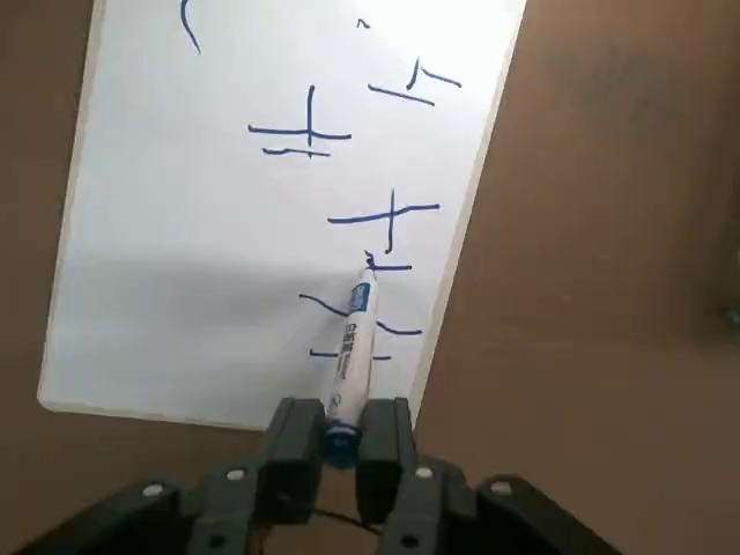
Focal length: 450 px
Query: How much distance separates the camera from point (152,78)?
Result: 8.9 inches.
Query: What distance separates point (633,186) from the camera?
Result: 12.2 inches.
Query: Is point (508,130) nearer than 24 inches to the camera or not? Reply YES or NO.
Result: YES.
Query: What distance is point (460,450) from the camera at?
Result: 12.4 inches.
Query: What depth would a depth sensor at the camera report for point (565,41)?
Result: 10.9 inches.
